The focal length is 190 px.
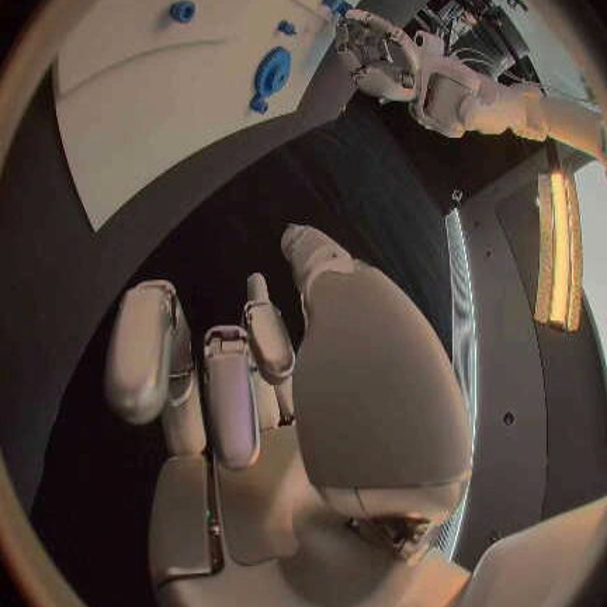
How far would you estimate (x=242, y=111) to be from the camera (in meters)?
0.21

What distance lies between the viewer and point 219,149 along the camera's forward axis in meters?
0.23

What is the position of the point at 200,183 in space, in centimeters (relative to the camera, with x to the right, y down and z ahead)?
(-16.2, -15.2, 25.2)

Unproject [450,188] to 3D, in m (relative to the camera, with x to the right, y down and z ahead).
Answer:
(2.219, -1.435, 2.180)

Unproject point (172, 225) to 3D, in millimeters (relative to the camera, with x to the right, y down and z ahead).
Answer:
(-208, -101, 251)

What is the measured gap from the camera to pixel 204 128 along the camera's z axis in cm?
17.3

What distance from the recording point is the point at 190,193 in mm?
245

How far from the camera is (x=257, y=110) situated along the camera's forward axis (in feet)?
0.70

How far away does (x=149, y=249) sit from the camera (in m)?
0.23

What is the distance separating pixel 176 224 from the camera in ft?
0.84

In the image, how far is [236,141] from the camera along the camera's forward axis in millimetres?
257

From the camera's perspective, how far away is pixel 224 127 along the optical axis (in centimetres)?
20.2

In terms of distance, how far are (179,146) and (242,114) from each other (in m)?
0.10
